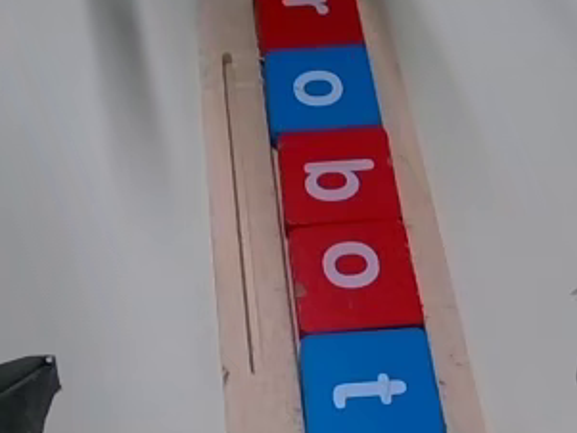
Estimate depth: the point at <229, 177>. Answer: 21.8 cm.
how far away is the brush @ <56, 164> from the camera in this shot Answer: Not in this picture.
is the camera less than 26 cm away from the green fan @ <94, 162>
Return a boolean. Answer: Can't see any green fan.
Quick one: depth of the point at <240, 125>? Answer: 22.7 cm.
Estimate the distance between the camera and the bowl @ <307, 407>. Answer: Not in frame.
